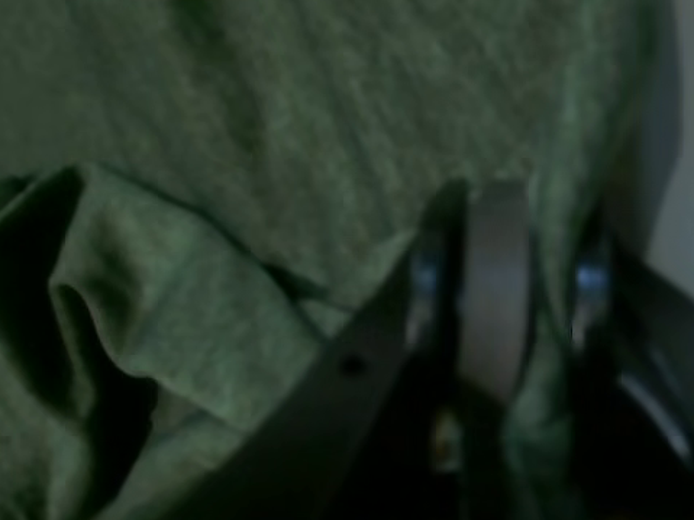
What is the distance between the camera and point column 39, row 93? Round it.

8 inches.

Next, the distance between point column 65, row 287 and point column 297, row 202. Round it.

3 inches.

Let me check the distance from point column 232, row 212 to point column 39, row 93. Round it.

3 inches.

